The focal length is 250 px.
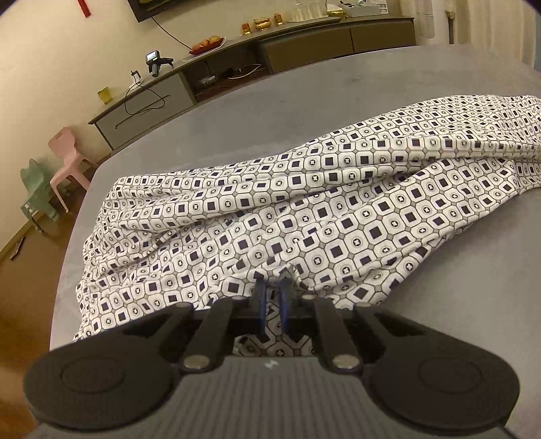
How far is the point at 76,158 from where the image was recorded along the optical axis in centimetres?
141.0

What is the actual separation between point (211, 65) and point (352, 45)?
3.123 ft

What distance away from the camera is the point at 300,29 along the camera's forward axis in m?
1.23

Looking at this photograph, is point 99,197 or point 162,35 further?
point 162,35

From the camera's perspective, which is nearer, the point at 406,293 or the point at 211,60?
the point at 406,293

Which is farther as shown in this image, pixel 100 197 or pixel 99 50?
pixel 99 50

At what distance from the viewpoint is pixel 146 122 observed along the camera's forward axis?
1.32m

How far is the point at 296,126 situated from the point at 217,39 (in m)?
1.49

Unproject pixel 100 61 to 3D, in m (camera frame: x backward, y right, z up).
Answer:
(-1.150, -1.203, 1.203)

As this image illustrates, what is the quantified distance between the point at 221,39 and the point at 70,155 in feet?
4.67

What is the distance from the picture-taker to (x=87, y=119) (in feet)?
4.63

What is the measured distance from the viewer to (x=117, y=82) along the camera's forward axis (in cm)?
131.7

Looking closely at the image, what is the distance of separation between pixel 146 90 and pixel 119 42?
555mm

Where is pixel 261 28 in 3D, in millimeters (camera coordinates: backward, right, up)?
(-1323, -76, 1410)

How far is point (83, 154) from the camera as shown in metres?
1.57

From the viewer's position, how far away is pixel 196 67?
4.309ft

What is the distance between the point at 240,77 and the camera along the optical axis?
1.38 metres

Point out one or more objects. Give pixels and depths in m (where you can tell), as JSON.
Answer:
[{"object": "fruit plate", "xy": [207, 47], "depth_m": 1.265}, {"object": "grey table", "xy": [270, 94]}, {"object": "pink chair", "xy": [68, 158], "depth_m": 1.446}, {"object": "long grey sideboard", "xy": [236, 57], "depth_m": 1.343}, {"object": "green chair", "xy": [35, 188]}]
